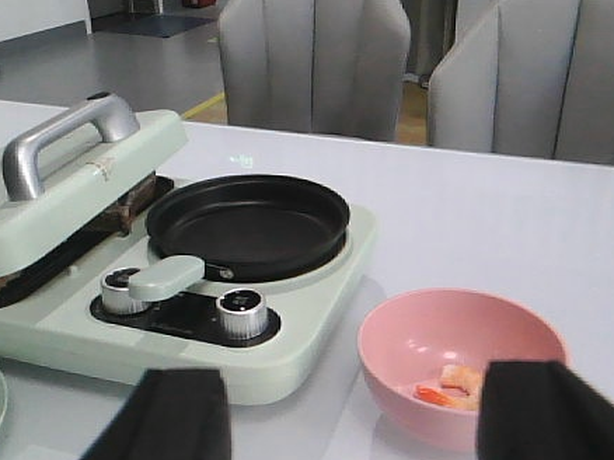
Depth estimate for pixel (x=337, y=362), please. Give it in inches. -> Approximately 20.1 in.
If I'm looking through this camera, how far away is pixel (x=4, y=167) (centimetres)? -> Pixel (x=4, y=167) sits about 46.5 cm away.
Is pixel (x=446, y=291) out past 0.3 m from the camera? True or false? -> True
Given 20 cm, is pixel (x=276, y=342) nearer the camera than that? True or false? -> False
